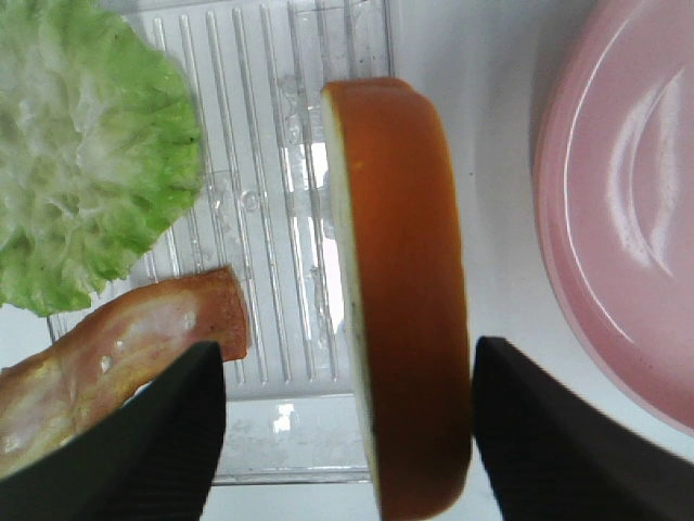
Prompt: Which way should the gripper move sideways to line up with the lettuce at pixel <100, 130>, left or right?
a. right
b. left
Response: b

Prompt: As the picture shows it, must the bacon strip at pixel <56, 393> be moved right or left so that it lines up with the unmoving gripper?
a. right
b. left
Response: a

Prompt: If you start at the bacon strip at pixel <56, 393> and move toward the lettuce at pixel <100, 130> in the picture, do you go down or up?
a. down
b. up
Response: b

